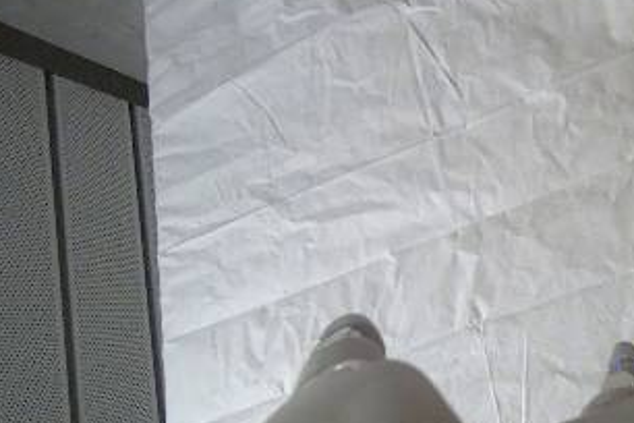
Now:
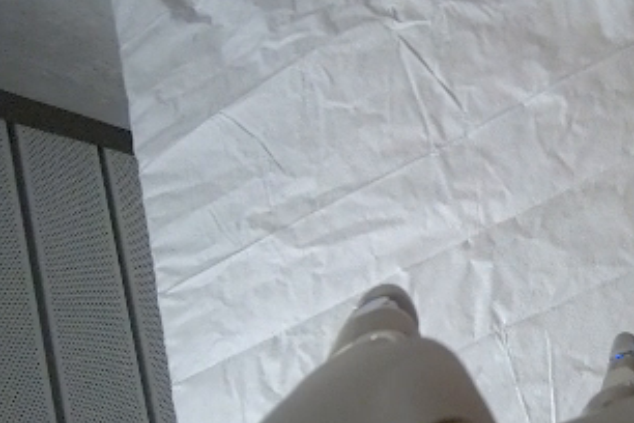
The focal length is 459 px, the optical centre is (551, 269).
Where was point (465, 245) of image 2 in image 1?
[453, 236]
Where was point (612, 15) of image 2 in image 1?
[620, 17]
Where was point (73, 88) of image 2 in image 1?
[109, 44]
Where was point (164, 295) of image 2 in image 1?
[164, 254]
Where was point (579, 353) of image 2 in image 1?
[554, 355]
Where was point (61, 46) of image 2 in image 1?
[99, 3]
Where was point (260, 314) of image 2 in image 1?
[251, 282]
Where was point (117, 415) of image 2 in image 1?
[124, 364]
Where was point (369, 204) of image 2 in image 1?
[365, 185]
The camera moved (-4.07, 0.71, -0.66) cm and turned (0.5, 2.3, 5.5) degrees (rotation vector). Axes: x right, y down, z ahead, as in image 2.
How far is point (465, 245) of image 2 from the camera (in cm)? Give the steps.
Same point in image 1: (453, 236)
Lens distortion: small
Corrected for the turn = (453, 236) rotated by (-0.5, -2.3, -5.5) degrees = (431, 250)
Parallax in x = 431 - 465 = -34 px
Pixels from centre = 431 - 551 = -120 px
Depth = (focal length × move right - pixels from centre × move ahead) / parallax = (459 × (-4.07) - (-120) × (-0.66)) / (-34) = (-1868.13 - 79.2) / (-34) = -1947.33 / (-34) = 57.3 cm
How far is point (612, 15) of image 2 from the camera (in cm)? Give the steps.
Same point in image 1: (620, 17)
Lens distortion: small, but non-square pixels can throw off triangulation
Depth ≈ 56.5 cm
